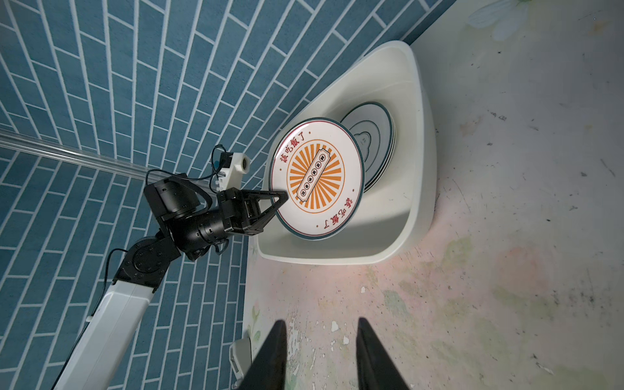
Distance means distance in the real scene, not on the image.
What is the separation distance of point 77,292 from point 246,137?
60.3cm

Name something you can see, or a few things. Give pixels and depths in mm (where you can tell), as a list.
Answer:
- orange-sunburst plate (317,179): 362 mm
- clover emblem (365,142): 440 mm
- cream plastic bin (415,152)

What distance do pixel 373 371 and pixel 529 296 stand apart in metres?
0.27

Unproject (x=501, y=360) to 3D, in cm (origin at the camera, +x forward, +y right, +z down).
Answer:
(23.5, 19.8, 15.8)

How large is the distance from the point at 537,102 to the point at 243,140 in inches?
25.42

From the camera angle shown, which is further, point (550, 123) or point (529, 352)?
point (550, 123)

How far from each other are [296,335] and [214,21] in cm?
62.3

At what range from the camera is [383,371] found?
0.07 m

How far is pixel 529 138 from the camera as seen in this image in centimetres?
25.5

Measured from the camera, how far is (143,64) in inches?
17.70

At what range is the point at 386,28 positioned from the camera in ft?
1.39

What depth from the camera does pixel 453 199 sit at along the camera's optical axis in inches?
12.03

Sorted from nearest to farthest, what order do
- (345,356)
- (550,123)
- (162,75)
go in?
(550,123), (345,356), (162,75)

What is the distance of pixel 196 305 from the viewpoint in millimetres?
750

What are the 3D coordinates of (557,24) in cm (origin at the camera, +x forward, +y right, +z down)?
(25.6, 28.0, -19.6)

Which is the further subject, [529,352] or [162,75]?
[162,75]

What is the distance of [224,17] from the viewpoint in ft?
1.27

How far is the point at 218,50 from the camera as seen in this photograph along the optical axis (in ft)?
1.43
